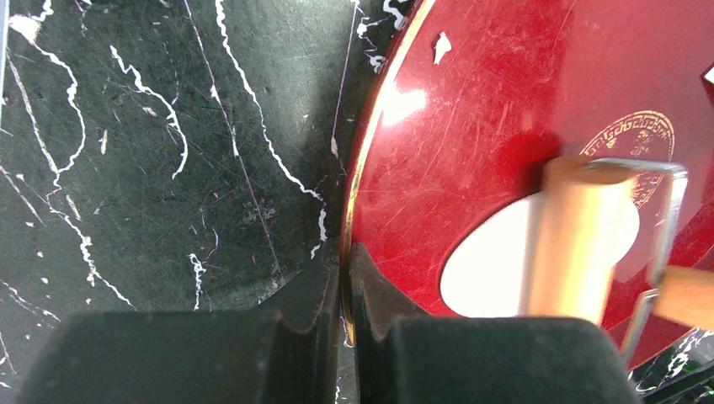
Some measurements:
If a vertical crop line were drawn between the soft white dough located at (484, 279) and the roller handle located at (690, 298), which side, left or right, should you keep to retain the roller handle located at (690, 298)?
=> right
From the camera's view, which way would the soft white dough located at (484, 279) have to be slid to move it away from the gripper, right or left?
=> right
Suppose a fan blew on the roller handle located at (690, 298) from the side that faces away from the centre of the picture. Which way would it get pushed, left or right?
=> left
